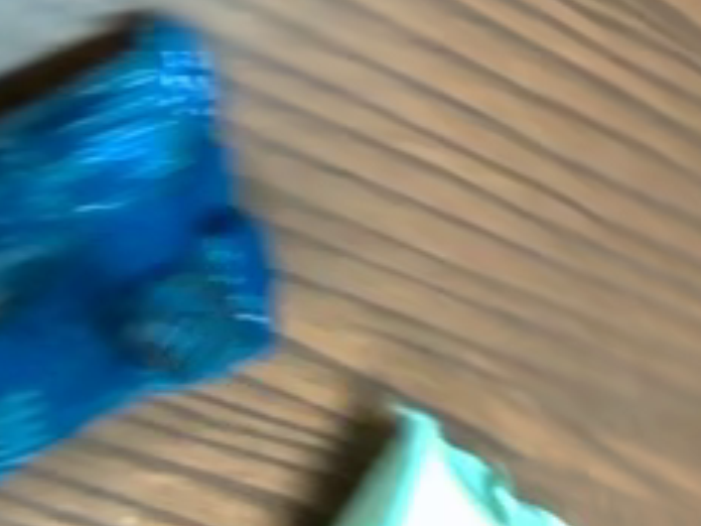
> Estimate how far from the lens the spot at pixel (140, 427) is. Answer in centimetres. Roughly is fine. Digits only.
18
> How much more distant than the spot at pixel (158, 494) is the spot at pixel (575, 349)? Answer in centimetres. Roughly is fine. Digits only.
5
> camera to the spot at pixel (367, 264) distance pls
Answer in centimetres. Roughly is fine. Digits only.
20
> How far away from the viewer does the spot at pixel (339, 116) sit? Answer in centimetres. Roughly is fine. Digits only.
19
